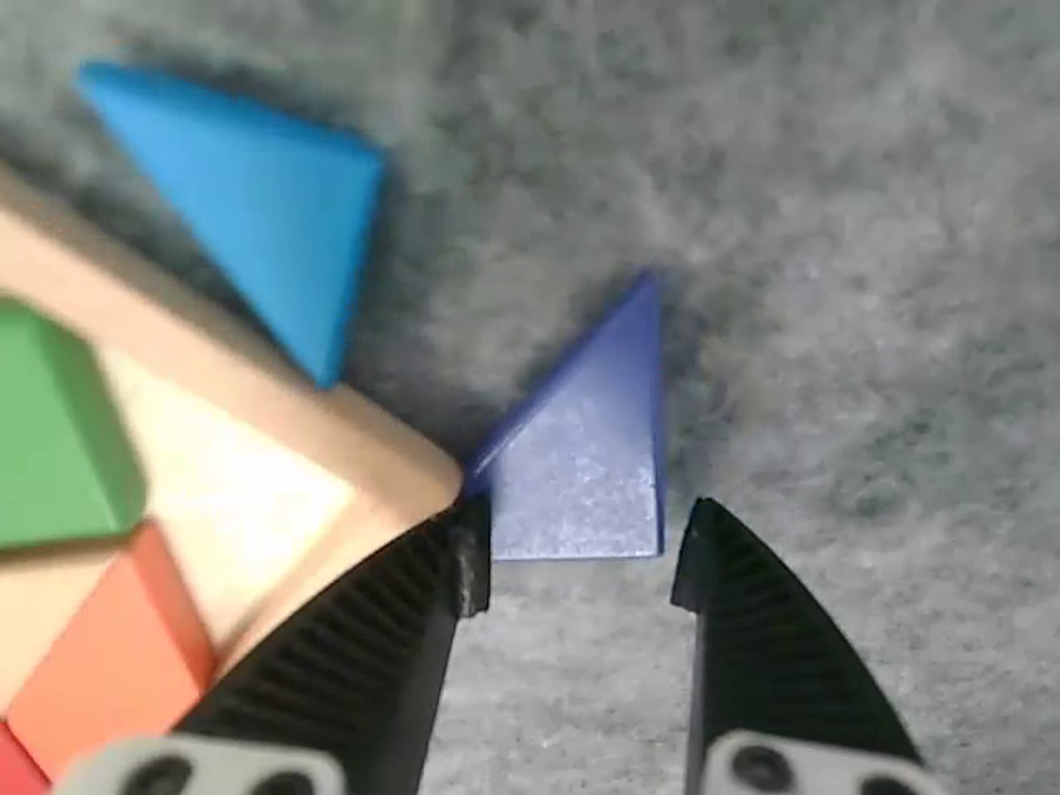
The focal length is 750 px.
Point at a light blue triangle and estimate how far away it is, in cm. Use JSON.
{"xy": [274, 191], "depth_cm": 8.9}
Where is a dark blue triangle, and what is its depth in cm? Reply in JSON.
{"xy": [568, 467], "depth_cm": 11.8}
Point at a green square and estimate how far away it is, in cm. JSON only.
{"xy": [72, 479], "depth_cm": 11.0}
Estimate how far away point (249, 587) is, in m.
0.135
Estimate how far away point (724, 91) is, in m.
0.092
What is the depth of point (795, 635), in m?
0.091
